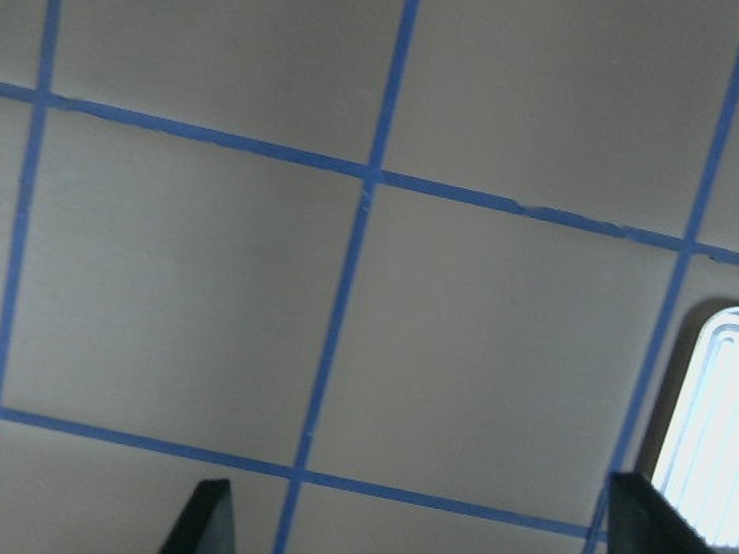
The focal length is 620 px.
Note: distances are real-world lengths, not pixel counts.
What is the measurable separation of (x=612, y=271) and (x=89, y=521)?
448mm

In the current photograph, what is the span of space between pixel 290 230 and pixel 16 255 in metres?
0.201

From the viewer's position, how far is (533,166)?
1.455 ft

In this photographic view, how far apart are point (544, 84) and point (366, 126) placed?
12.9cm

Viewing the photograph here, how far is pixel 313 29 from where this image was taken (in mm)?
424

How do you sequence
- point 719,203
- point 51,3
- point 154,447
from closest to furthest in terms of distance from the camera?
1. point 51,3
2. point 719,203
3. point 154,447

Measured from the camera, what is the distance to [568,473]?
48.7cm

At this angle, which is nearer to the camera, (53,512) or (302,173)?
(302,173)

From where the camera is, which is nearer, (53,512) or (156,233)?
(156,233)

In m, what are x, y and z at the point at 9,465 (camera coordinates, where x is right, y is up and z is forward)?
(-0.280, -0.147, 0.481)

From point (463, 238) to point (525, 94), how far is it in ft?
0.361

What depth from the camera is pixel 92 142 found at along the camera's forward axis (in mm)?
437

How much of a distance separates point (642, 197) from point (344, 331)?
23.9 centimetres

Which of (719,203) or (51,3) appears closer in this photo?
(51,3)

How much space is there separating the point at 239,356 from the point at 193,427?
0.068m

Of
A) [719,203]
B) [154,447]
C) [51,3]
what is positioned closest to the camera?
[51,3]

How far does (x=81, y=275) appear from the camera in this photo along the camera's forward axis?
45.4cm

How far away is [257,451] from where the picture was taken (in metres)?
0.481

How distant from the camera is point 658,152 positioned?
443 mm

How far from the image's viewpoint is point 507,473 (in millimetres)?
486

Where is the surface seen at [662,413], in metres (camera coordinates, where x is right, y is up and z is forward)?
(0.226, -0.106, 0.478)

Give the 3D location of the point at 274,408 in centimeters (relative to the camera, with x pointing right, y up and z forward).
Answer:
(-7.3, -10.1, 47.5)

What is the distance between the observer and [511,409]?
1.565 ft
